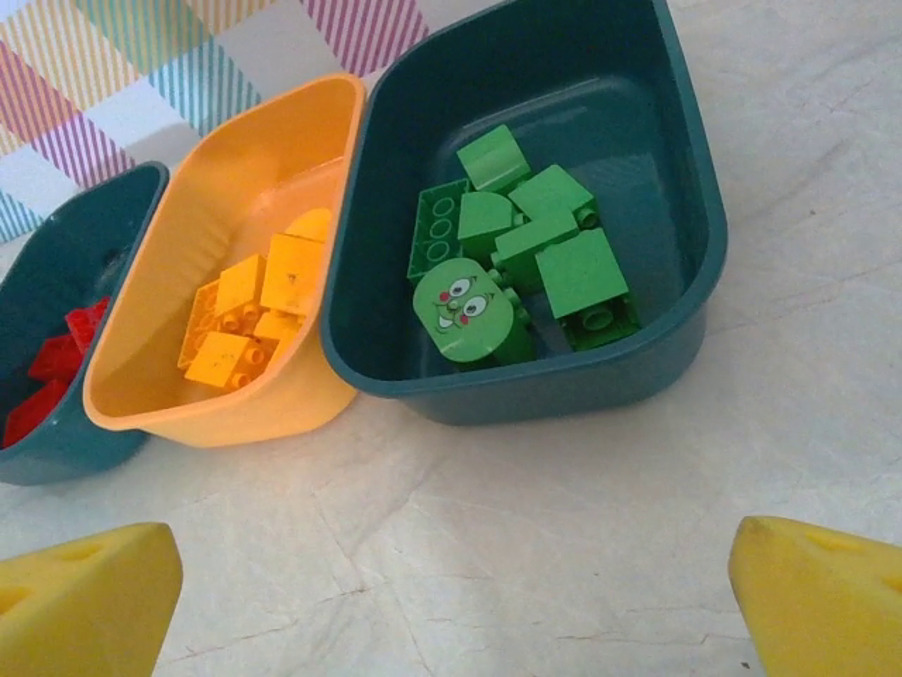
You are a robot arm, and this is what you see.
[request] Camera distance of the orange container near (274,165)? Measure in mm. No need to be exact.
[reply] 425
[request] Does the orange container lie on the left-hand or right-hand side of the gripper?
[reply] left
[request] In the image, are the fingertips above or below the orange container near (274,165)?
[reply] below
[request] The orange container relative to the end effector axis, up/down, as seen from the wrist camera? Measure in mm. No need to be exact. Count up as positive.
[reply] +5
